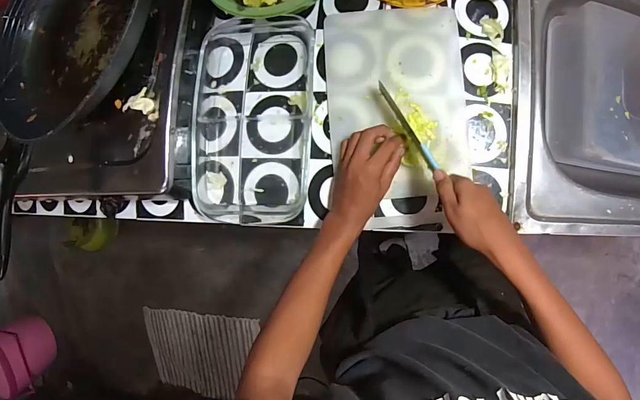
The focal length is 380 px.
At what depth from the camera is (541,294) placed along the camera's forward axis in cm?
33.3

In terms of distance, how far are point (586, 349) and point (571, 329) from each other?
0.03 m

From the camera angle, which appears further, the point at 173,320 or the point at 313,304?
the point at 173,320

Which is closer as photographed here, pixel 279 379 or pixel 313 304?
pixel 279 379

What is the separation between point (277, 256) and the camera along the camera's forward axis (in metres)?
1.39

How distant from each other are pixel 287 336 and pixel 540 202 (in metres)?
0.42

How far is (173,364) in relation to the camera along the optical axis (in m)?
1.50

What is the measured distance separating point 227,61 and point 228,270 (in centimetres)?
101.8

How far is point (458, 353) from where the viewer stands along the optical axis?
0.32 m

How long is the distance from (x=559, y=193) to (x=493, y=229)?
0.724 ft

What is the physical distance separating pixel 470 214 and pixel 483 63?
26.4 cm

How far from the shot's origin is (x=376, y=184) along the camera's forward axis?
1.613 feet

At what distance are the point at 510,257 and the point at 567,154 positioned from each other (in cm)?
30.7

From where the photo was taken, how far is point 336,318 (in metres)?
0.56

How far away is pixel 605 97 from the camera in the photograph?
1.477 ft

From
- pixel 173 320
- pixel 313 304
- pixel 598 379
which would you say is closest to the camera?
pixel 598 379

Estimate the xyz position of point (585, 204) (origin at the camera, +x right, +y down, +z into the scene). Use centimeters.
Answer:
(41.2, 0.2, 49.3)

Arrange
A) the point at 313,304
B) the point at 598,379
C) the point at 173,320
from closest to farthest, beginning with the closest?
the point at 598,379
the point at 313,304
the point at 173,320

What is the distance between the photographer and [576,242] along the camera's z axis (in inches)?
49.44

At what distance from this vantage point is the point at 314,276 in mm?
436

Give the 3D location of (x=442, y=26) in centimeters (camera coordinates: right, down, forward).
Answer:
(17.0, -26.4, 50.7)

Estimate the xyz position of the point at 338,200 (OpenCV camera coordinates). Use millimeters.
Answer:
(25, 1, 517)
